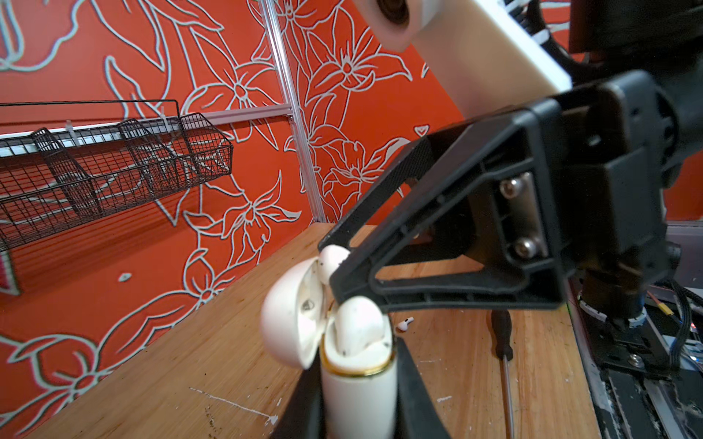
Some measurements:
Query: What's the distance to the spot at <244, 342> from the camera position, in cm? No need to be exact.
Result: around 46 cm
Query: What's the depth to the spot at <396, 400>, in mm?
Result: around 70 mm
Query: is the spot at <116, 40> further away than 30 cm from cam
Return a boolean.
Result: true
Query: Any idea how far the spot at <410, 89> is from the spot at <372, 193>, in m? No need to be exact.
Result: around 0.64 m
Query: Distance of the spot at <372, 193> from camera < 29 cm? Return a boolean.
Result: true
